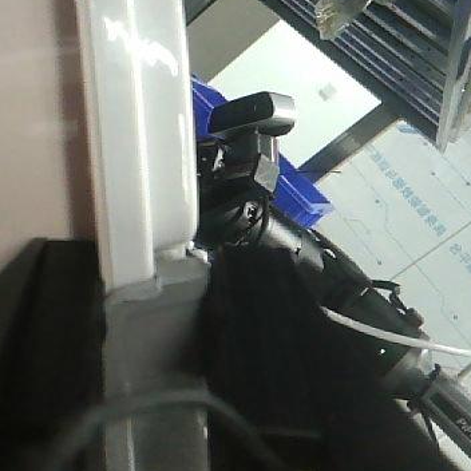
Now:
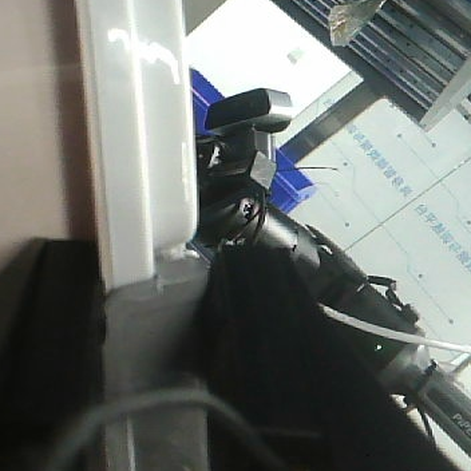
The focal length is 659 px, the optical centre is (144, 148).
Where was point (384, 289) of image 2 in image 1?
[388, 293]
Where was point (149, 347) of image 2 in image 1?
moved
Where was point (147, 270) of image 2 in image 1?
moved
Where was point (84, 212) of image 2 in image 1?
moved
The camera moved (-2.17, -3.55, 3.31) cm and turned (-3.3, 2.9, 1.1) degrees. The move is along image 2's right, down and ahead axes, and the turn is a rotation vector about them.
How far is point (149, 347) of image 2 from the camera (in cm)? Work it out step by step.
Match in image 1: it moved, so can't triangulate
Depth ~ 10.3 cm
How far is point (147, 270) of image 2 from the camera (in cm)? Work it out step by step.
Match in image 1: it moved, so can't triangulate
Depth ~ 9.9 cm
